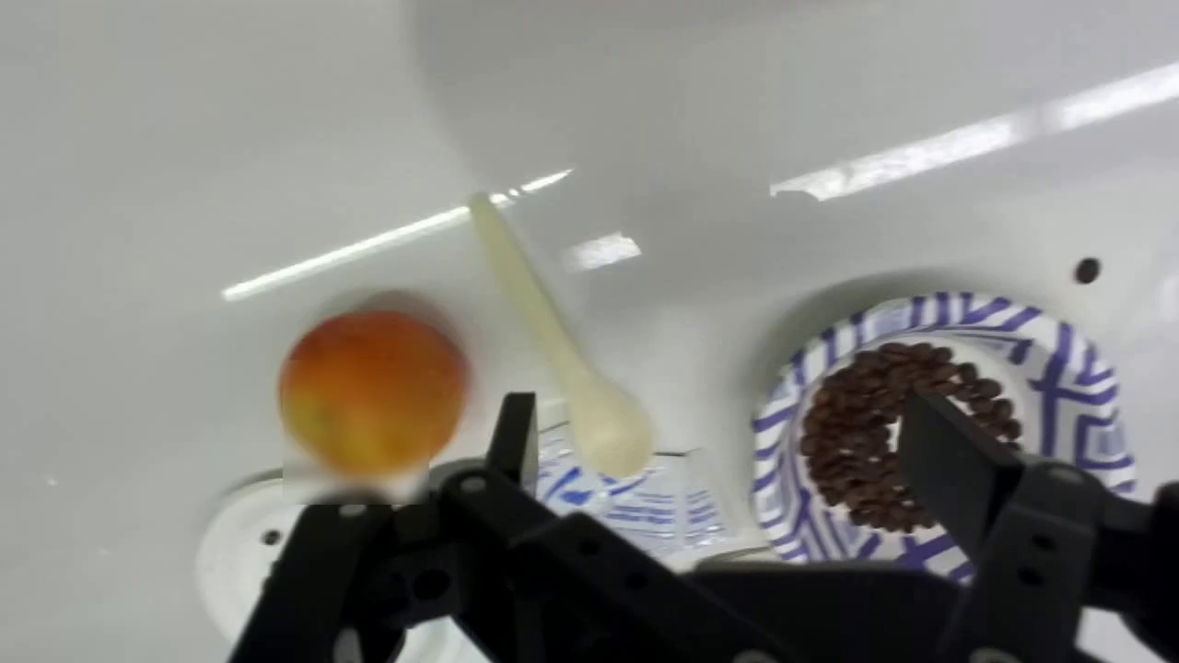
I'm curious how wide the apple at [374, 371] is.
Somewhere near 0.08 metres.
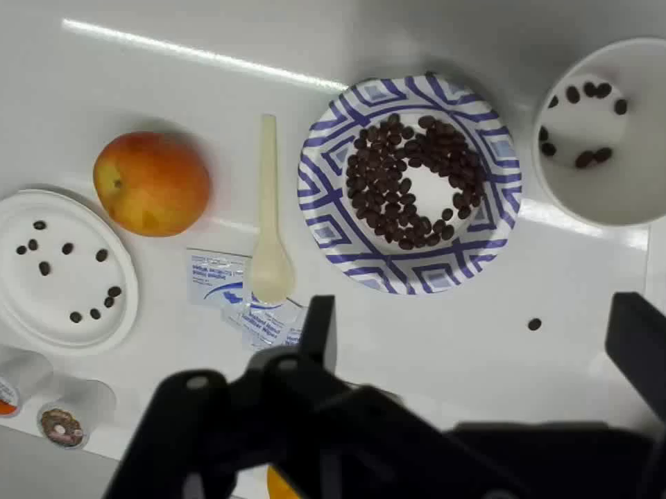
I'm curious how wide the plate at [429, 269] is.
Somewhere near 0.15 metres.
